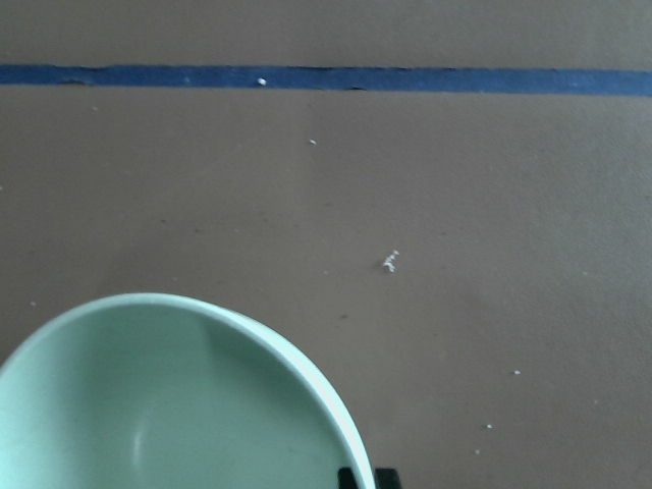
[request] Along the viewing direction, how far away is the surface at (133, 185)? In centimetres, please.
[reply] 21.4 centimetres
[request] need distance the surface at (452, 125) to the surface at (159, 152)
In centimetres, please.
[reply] 12.9 centimetres
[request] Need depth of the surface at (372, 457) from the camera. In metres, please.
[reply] 0.196 metres
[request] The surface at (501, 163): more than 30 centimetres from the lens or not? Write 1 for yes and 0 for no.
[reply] 0
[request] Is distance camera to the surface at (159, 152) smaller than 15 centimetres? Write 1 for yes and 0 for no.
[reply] 0
